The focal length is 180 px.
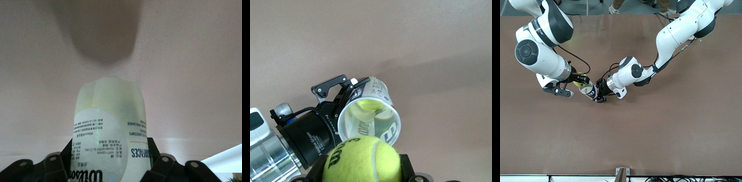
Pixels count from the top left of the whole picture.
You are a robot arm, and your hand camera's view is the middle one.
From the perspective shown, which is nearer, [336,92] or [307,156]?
[307,156]

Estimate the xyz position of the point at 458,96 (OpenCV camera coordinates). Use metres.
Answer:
(0.217, 0.014, 0.434)

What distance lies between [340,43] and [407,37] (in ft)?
0.518

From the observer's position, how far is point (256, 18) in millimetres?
438

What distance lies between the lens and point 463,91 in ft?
1.408

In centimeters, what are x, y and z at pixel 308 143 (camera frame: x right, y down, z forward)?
(-8.8, 7.4, 25.1)

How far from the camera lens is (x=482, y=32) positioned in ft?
1.272

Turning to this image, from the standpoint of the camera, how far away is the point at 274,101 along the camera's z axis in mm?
500

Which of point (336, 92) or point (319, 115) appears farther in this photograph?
point (336, 92)

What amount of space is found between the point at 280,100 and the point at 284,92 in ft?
0.089

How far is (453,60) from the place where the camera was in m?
0.412

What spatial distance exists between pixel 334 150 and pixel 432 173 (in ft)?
1.544

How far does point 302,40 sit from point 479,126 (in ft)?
1.631

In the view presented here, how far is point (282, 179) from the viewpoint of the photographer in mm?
235

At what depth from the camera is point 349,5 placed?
40.5 centimetres

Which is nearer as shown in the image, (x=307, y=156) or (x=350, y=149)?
(x=350, y=149)

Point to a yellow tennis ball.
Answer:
(362, 169)

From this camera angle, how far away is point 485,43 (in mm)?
393
